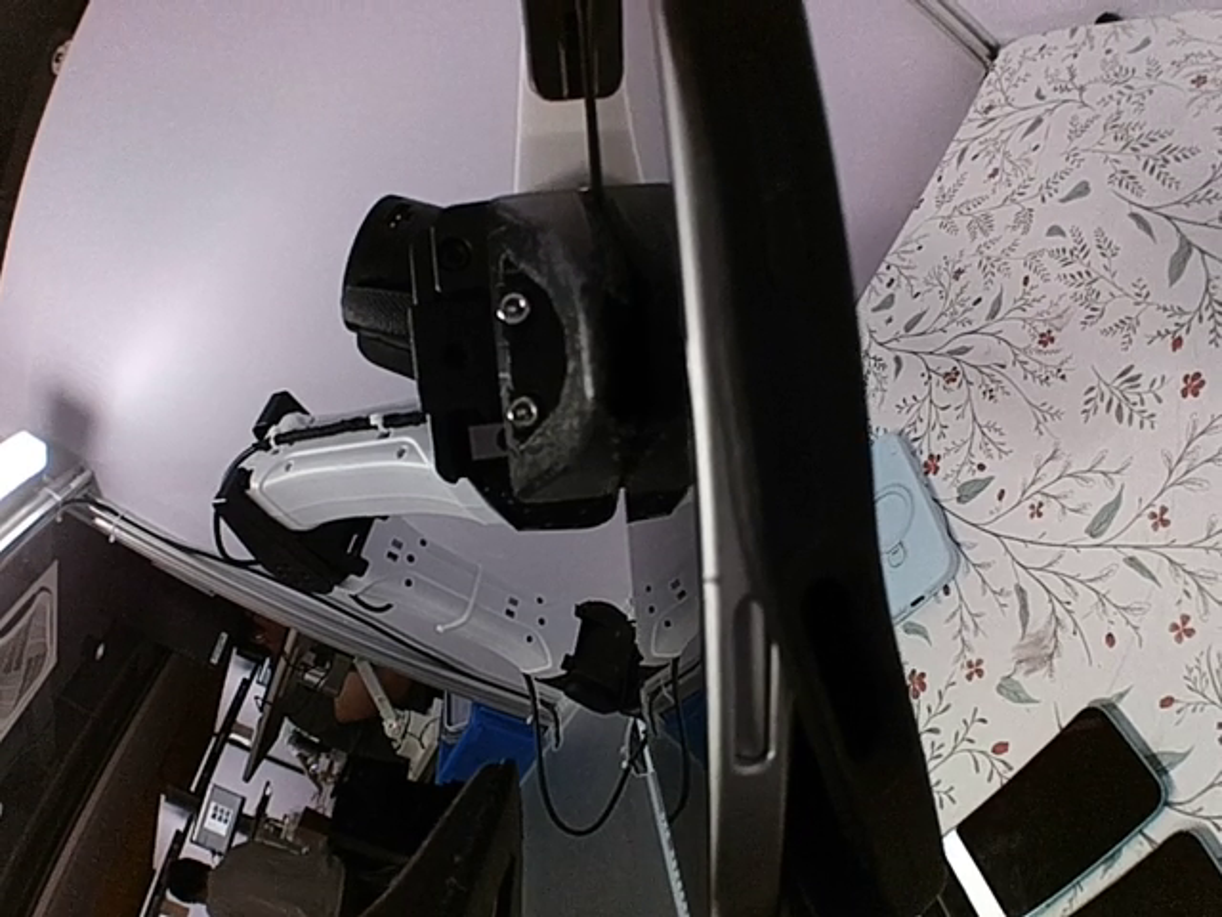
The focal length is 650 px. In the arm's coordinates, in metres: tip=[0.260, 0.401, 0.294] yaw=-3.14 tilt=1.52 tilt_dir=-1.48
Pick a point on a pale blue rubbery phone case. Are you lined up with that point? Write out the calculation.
Pale blue rubbery phone case: pixel (919, 554)
Where the gripper would land if it went straight down: (1175, 863)
Gap right in the image ~ -0.043 m
Gap up in the image ~ 0.261 m
Image right, in the arm's axes = (cos(yaw), sin(yaw)) = (cos(-3.14), sin(-3.14)) = (-1.000, -0.002)
Image up, in the arm's axes = (-sin(yaw), cos(yaw)) = (0.002, -1.000)
Move = gap right * image right + gap up * image up = -0.043 * (-1.000, -0.002) + 0.261 * (0.002, -1.000) = (0.044, -0.261) m
New position = tip + move = (0.260, 0.401) + (0.044, -0.261) = (0.304, 0.140) m
Length of the move = sqrt(0.044**2 + (-0.261)**2) = 0.265 m
Lined up (within 0.02 m)? 0.265 >= 0.02, so no
